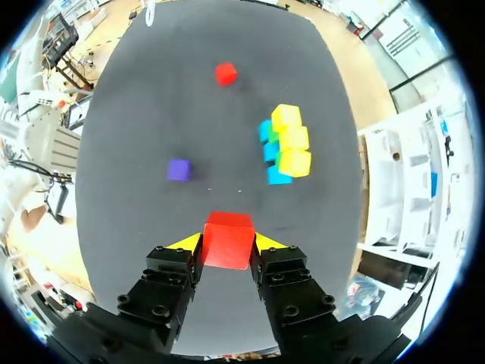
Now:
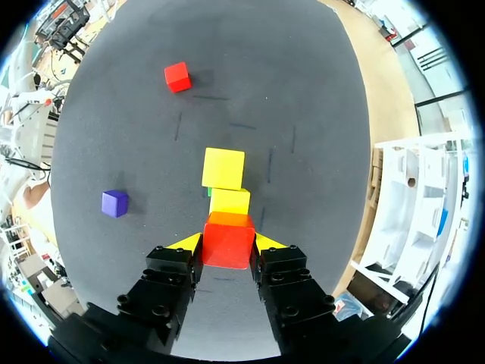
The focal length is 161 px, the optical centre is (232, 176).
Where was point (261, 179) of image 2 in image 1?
hidden
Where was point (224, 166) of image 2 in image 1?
[292, 115]
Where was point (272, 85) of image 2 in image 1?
[287, 83]
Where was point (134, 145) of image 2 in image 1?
[194, 123]
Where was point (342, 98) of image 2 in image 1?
[329, 89]
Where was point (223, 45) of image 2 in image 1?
[249, 56]
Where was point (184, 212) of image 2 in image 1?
[246, 170]
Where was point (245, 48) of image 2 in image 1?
[263, 58]
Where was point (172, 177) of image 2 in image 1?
[233, 144]
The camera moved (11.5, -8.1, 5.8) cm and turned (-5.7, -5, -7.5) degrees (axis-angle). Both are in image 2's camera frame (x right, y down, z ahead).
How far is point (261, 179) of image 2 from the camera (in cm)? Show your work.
Match in image 1: hidden, so can't triangulate
Estimated depth ≈ 20.9 cm
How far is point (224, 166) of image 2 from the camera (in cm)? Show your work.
Match in image 1: (292, 115)
Lens distortion: too large to triangulate
Estimated depth ≈ 12.1 cm
